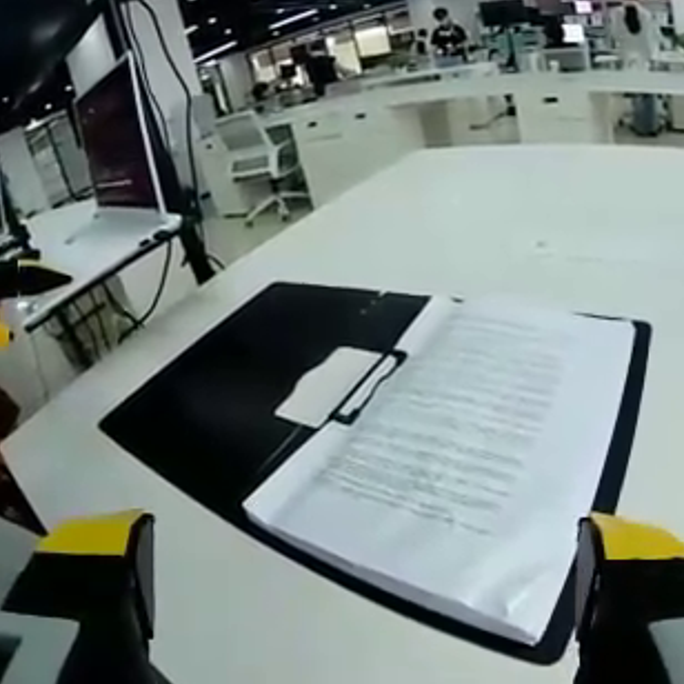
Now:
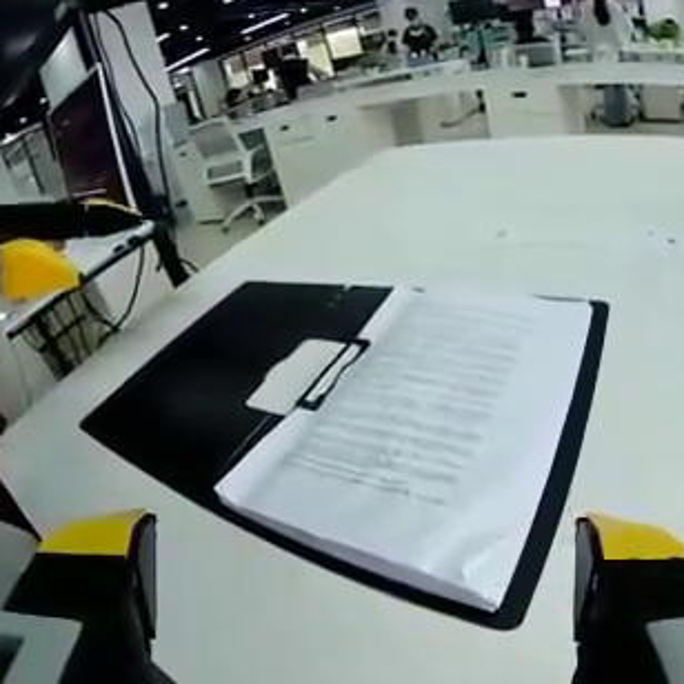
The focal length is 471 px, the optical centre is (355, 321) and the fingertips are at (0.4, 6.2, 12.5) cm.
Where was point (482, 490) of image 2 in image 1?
[526, 520]
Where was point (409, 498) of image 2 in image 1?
[452, 526]
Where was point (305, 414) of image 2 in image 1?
[338, 428]
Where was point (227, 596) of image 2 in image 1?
[254, 619]
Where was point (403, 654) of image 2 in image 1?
out of view
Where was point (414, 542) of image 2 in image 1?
[456, 574]
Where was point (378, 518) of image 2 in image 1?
[418, 546]
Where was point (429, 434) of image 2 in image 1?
[471, 457]
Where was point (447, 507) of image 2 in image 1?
[491, 537]
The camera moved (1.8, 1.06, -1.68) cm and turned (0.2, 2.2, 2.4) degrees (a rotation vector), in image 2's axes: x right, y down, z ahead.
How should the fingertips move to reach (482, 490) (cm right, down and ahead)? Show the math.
Match in image 1: (526, 520)
Lens distortion: too large to triangulate
Estimated depth ≈ 26.7 cm
Right of the camera ≈ 7.7 cm
Down from the camera ≈ 10.3 cm
Offset = (right, down, depth) − fingertips = (7.7, 10.3, 26.7) − (0.4, 6.2, 12.5) = (7.3, 4.1, 14.2) cm
Would closing now pinch that exact spot? no
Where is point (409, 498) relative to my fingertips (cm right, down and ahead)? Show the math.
Match in image 1: (452, 526)
Lens distortion: too large to triangulate
Estimated depth ≈ 27.7 cm
Right of the camera ≈ 3.3 cm
Down from the camera ≈ 11.0 cm
Offset = (right, down, depth) − fingertips = (3.3, 11.0, 27.7) − (0.4, 6.2, 12.5) = (2.9, 4.8, 15.2) cm
Would closing now pinch that exact spot? no
